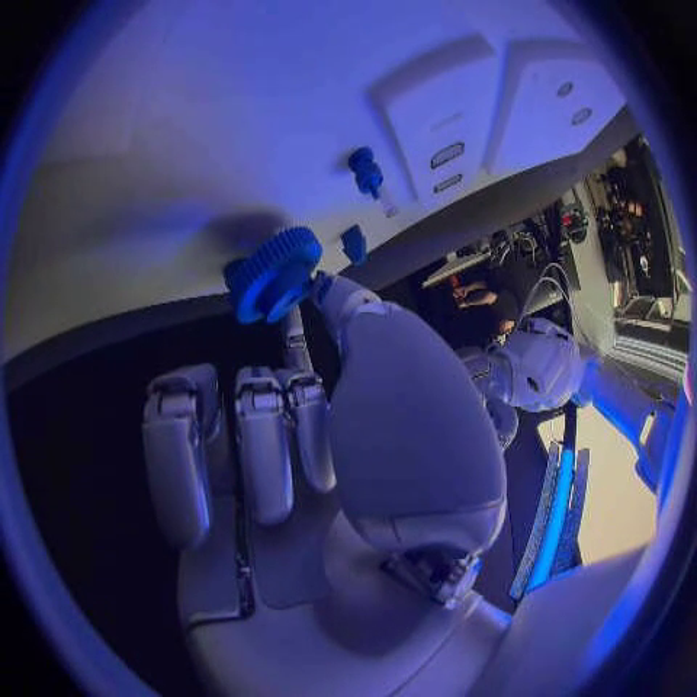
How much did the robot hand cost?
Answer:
The photo can't show what the robot hand cost.
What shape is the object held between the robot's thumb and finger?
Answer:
Round, with a toothed edge
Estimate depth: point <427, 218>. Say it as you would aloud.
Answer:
Nineteen centimetres.
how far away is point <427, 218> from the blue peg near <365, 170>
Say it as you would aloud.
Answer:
Fifteen centimetres.
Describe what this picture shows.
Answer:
A fisheye view shows a robot hand pinching a blue gear beside a pale surface with other small blue parts, with another robot arm and a cluttered workspace in the background.
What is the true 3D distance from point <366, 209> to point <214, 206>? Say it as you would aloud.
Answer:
Eleven centimetres.
